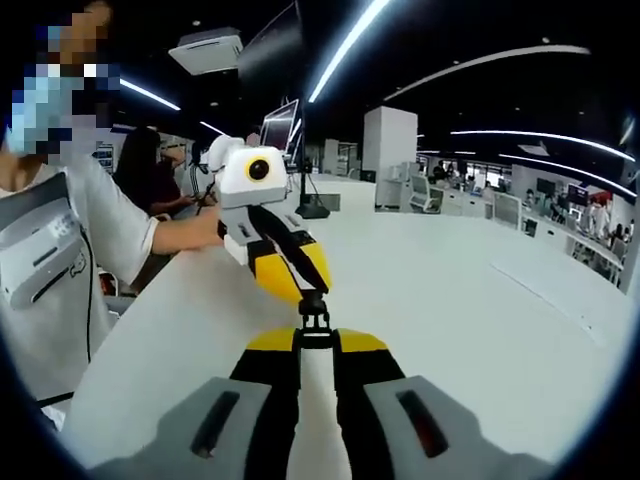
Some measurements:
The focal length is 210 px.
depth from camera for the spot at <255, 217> The spot at <255, 217> is at a depth of 23 cm.
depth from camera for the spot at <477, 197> The spot at <477, 197> is at a depth of 213 cm.
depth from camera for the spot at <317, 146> The spot at <317, 146> is at a depth of 542 cm.
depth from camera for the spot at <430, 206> The spot at <430, 206> is at a depth of 297 cm.
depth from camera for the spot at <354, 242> The spot at <354, 242> is at a depth of 43 cm.
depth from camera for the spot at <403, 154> The spot at <403, 154> is at a depth of 448 cm.
